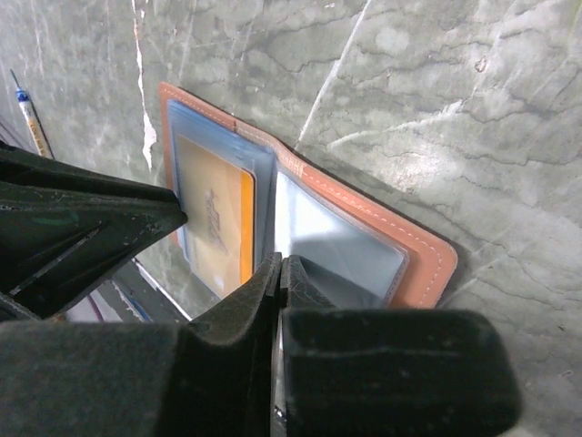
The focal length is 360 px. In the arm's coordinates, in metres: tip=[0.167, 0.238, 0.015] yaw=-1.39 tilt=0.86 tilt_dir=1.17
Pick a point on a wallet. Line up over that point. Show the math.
Wallet: pixel (255, 200)
Spot straight below the gripper: (292, 255)
Error right in the picture ≈ -0.020 m
Error up in the picture ≈ 0.020 m
Picture right, in the arm's axes = (cos(yaw), sin(yaw)) = (cos(-1.39), sin(-1.39)) = (0.180, -0.984)
Picture up, in the arm's axes = (-sin(yaw), cos(yaw)) = (0.984, 0.180)
Move = error right · picture right + error up · picture up = -0.020 · (0.180, -0.984) + 0.020 · (0.984, 0.180) = (0.016, 0.023) m
Goal = tip + move = (0.167, 0.238) + (0.016, 0.023) = (0.183, 0.261) m
Length of the move = √(0.016² + 0.023²) = 0.028 m
Already lined up (within 0.02 m)? 0.028 ≥ 0.02, so no
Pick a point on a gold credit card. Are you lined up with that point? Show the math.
Gold credit card: pixel (216, 190)
Spot straight below the gripper: (292, 255)
Error right in the picture ≈ -0.049 m
Error up in the picture ≈ 0.016 m
Picture right, in the arm's axes = (cos(yaw), sin(yaw)) = (cos(-1.39), sin(-1.39)) = (0.180, -0.984)
Picture up, in the arm's axes = (-sin(yaw), cos(yaw)) = (0.984, 0.180)
Move = error right · picture right + error up · picture up = -0.049 · (0.180, -0.984) + 0.016 · (0.984, 0.180) = (0.007, 0.051) m
Goal = tip + move = (0.167, 0.238) + (0.007, 0.051) = (0.174, 0.289) m
Length of the move = √(0.007² + 0.051²) = 0.051 m
Lined up (within 0.02 m)? 0.051 ≥ 0.02, so no
